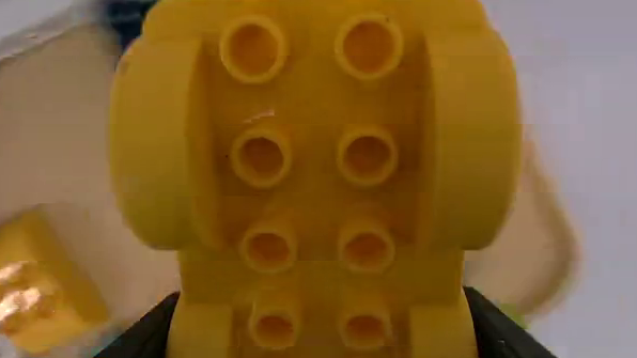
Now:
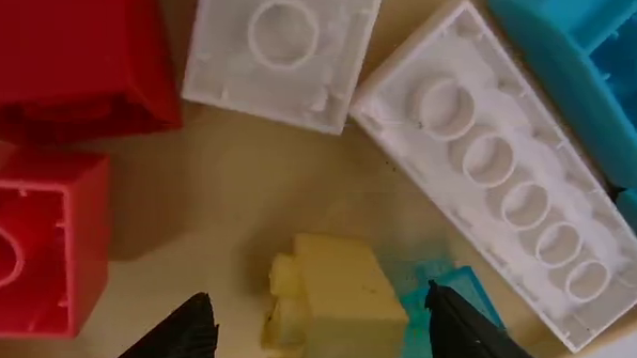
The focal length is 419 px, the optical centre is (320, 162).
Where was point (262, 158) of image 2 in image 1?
out of view
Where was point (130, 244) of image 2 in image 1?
out of view
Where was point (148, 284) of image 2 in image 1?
out of view
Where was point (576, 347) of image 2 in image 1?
out of view
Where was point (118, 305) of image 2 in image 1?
out of view
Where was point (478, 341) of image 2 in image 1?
on the gripper
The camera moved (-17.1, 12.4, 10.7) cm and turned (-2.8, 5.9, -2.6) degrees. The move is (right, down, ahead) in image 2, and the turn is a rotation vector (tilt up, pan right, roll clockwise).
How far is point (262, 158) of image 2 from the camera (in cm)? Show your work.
In image 1: out of view, so can't triangulate
Depth by eye ≈ 9.7 cm
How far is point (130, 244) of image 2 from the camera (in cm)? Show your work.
In image 1: out of view, so can't triangulate
Depth by eye ≈ 9.9 cm
